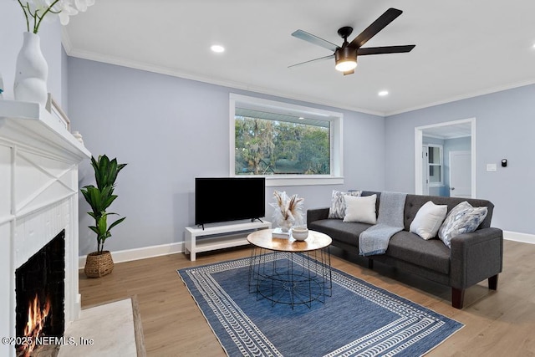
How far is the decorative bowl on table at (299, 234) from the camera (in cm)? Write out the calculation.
Edges: (291, 234), (308, 234)
Actual size ~ 16.2 cm
Apparent size = 308 - 291 = 17 px
Focal length ~ 260 px
Depth = focal length * actual size / apparent size = 260 * 16.2 / 17 = 247.8 cm
